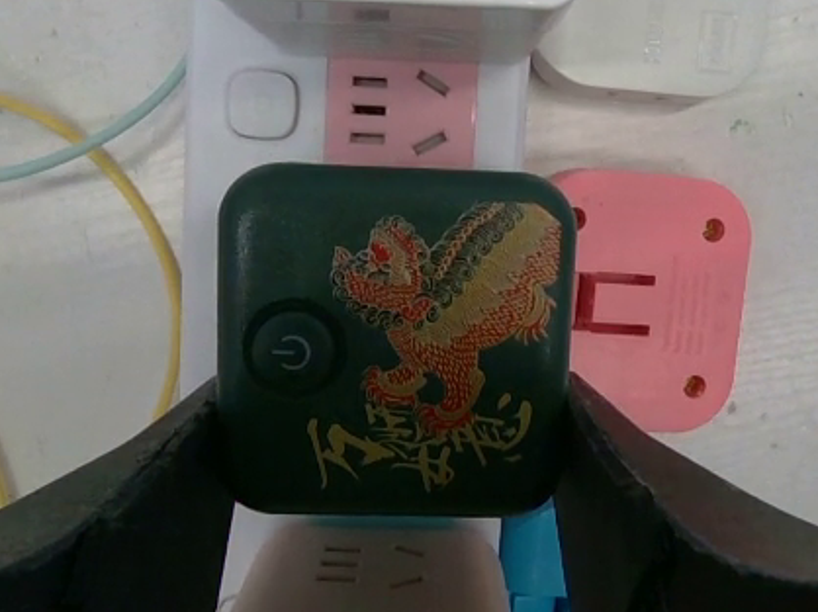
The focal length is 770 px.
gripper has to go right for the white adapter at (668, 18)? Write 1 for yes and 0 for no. 1
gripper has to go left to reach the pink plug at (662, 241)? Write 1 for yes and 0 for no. 0
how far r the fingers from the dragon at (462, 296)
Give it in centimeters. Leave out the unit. 3.9
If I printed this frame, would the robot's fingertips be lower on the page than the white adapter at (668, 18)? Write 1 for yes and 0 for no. 1
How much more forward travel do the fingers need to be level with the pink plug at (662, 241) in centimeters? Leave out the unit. 4.5
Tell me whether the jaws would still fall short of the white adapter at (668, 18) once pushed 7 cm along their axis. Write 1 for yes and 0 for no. 1
